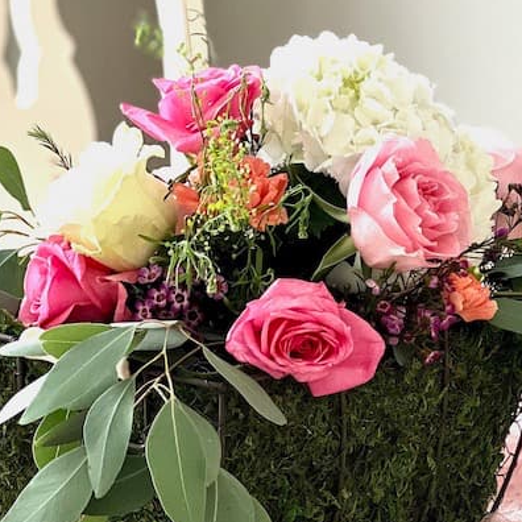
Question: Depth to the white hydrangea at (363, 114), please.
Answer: 1174 mm

